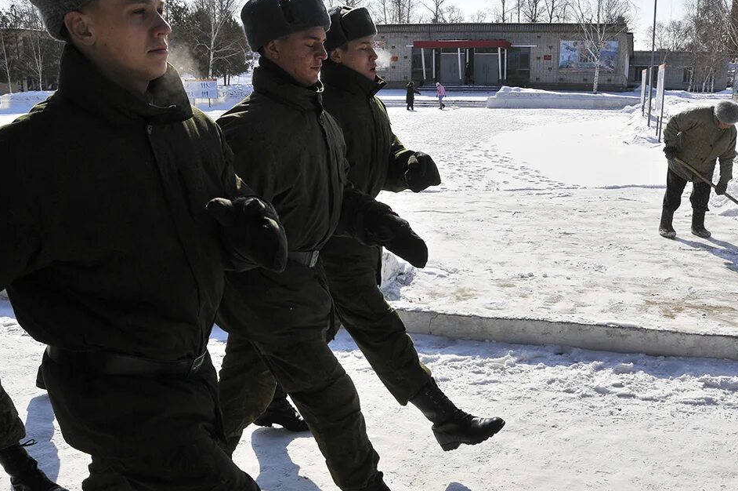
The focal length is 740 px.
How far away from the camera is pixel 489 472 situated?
3.13 m

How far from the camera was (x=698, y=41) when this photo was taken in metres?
48.6

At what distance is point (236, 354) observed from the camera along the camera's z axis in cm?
287

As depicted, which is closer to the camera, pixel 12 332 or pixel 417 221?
pixel 12 332

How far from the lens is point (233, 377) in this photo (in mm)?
2858

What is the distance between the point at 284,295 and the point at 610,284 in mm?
3975

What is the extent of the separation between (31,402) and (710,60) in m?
51.2

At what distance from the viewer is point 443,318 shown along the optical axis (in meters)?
4.73

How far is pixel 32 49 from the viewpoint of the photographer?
45856 mm

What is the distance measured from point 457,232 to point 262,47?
17.3 ft

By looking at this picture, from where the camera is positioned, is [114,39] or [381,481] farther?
[381,481]

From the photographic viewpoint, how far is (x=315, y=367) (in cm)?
247

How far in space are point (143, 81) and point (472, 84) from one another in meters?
54.0

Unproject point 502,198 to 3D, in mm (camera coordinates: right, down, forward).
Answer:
(1813, -632, 10026)

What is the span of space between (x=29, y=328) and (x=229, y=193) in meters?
0.59

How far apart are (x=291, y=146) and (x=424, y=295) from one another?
3014 millimetres

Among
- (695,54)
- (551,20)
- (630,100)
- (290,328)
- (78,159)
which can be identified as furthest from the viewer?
(551,20)

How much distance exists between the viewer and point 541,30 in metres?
52.8

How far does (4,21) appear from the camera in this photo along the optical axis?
154ft

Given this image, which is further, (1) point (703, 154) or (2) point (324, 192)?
(1) point (703, 154)

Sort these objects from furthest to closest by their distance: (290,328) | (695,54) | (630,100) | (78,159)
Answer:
(695,54)
(630,100)
(290,328)
(78,159)

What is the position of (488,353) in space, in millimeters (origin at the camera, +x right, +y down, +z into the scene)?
(724, 653, 4453)

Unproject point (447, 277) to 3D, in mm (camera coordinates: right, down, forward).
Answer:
(634, 256, 5949)
